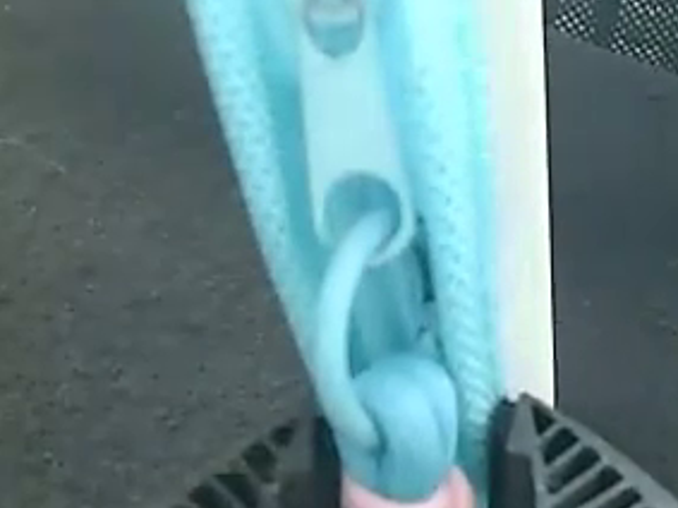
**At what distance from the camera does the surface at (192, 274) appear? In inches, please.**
14.6 inches

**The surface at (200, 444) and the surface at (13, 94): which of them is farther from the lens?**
the surface at (13, 94)

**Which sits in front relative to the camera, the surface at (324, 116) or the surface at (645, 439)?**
the surface at (324, 116)

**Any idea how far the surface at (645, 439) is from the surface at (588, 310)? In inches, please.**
2.2 inches

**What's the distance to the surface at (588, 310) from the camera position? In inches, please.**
14.1 inches

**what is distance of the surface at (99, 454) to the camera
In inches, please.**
12.5 inches

